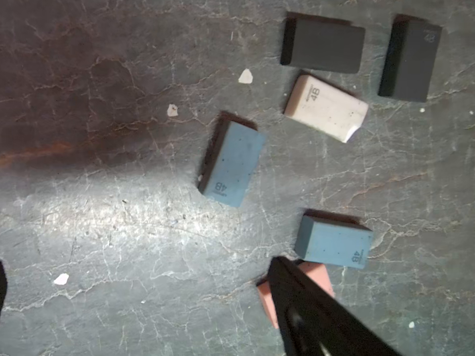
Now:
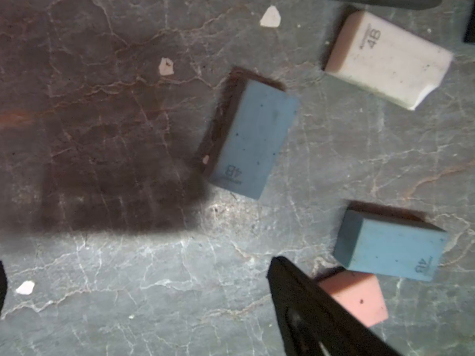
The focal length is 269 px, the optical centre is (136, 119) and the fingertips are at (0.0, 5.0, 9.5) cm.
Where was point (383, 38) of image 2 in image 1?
[321, 94]
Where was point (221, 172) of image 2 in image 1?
[212, 187]
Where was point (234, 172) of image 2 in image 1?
[221, 187]
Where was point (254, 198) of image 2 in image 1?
[235, 207]
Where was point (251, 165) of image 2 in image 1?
[233, 182]
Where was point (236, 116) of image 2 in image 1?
[222, 147]
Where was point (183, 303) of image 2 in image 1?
[183, 290]
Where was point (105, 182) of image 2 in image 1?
[126, 195]
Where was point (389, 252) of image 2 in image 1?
[332, 247]
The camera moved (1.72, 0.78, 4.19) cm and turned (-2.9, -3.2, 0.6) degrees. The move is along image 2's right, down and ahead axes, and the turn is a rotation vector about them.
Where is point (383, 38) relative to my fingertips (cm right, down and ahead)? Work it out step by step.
In image 1: (321, 94)
Lens distortion: small, but non-square pixels can throw off triangulation
Depth by eye ≈ 10.8 cm
Right of the camera ≈ 10.0 cm
Down from the camera ≈ -3.1 cm
Offset = (right, down, depth) − fingertips = (10.0, -3.1, 10.8) − (0.0, 5.0, 9.5) = (10.0, -8.1, 1.3) cm
Between the fingers? no
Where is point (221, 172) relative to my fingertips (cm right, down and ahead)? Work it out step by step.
In image 1: (212, 187)
Lens distortion: small
Corrected for the turn = (212, 187) rotated by (2.9, 3.2, -0.6) degrees = (228, 173)
Disparity in x = 228 − 221 = 7 px, too small to triangulate
Depth by eye ≈ 11.3 cm
Right of the camera = (x − centre x) × depth ÷ focal length = (221 − 136) × 11.3 ÷ 269 = 3.6 cm
Down from the camera = (y − centre y) × depth ÷ focal length = (172 − 119) × 11.3 ÷ 269 = 2.2 cm
Offset = (right, down, depth) − fingertips = (3.6, 2.2, 11.3) − (0.0, 5.0, 9.5) = (3.6, -2.8, 1.8) cm
Between the fingers? no
